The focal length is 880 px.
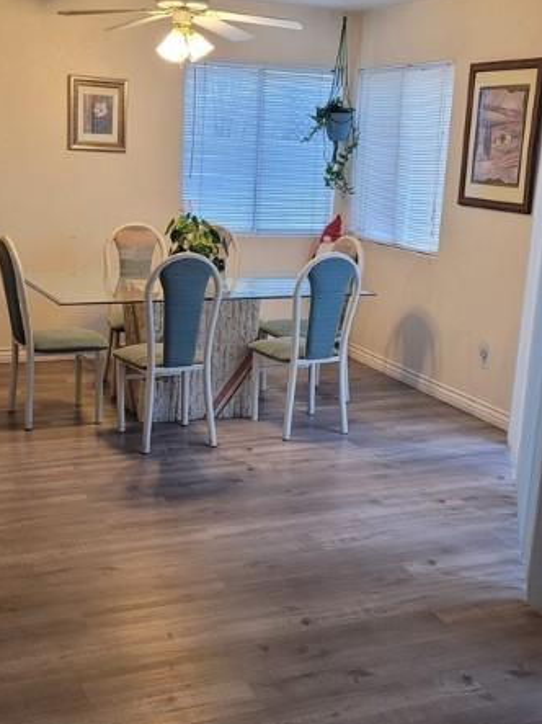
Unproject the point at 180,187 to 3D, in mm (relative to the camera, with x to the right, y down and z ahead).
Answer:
(-640, -1229, 6156)

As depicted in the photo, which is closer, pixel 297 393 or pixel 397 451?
pixel 397 451

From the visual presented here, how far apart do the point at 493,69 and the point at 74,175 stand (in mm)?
2714

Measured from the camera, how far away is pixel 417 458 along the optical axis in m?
4.53

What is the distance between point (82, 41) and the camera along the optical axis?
18.5 ft

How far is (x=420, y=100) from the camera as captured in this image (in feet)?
19.0

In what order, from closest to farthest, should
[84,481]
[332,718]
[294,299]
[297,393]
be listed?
1. [332,718]
2. [84,481]
3. [294,299]
4. [297,393]

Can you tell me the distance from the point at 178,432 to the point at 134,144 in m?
2.25

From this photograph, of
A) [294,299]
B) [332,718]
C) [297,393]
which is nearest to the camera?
[332,718]

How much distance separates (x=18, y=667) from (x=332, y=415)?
2.92 meters

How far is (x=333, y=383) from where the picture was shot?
19.4ft

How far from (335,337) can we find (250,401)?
0.63 metres

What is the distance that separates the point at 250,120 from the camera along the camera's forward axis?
6297 millimetres

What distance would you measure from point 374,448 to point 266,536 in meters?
1.31

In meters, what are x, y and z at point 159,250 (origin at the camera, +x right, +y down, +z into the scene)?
(-0.71, -0.70, 5.55)

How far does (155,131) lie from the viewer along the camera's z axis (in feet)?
19.7

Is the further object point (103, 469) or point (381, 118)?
point (381, 118)

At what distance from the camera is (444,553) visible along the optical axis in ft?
11.3

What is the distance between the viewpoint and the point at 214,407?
499cm

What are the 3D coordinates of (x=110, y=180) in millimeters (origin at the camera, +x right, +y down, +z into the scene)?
(-1094, -1231, 5924)

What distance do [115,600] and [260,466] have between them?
147cm

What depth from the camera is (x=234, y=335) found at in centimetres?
505

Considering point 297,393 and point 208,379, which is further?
point 297,393
